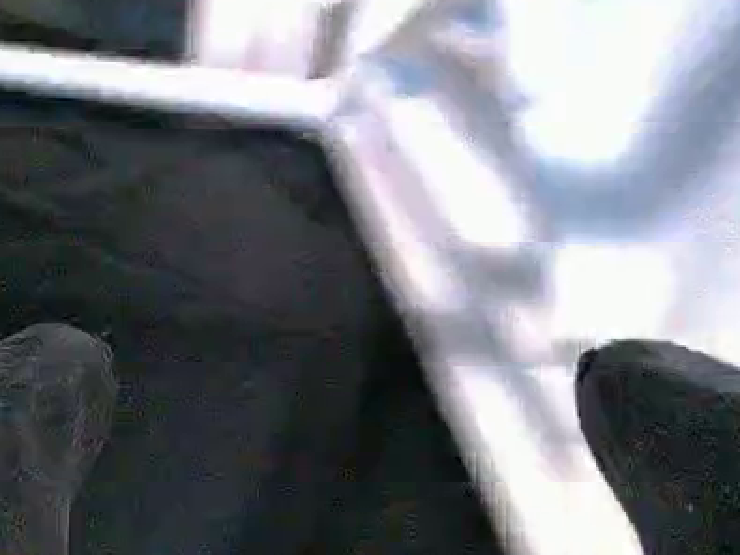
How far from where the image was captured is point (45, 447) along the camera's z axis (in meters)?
0.08

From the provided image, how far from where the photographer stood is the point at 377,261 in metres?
0.42

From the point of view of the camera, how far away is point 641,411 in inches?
3.48

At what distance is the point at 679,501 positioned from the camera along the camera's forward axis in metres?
0.08

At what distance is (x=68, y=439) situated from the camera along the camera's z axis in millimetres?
83
